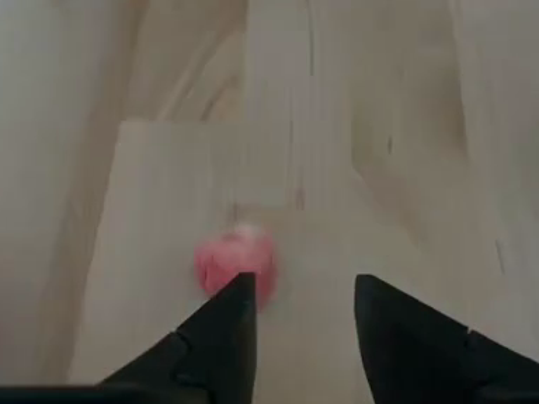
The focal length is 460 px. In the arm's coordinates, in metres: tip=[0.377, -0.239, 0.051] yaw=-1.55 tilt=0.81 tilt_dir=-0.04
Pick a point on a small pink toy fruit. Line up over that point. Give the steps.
Small pink toy fruit: at (237, 253)
Where the gripper would land: (283, 346)
Error right in the image: about -0.016 m
Error up in the image: about 0.028 m
Image right, in the arm's axes = (cos(yaw), sin(yaw)) = (cos(-1.55), sin(-1.55)) = (0.021, -1.000)
Image up, in the arm's axes = (-sin(yaw), cos(yaw)) = (1.000, 0.021)
Move = error right * image right + error up * image up = -0.016 * (0.021, -1.000) + 0.028 * (1.000, 0.021) = (0.028, 0.017) m
New position = tip + move = (0.377, -0.239) + (0.028, 0.017) = (0.405, -0.222) m
Length of the move = sqrt(0.028^2 + 0.017^2) = 0.033 m
Lined up already (within 0.02 m)? 0.033 >= 0.02, so no
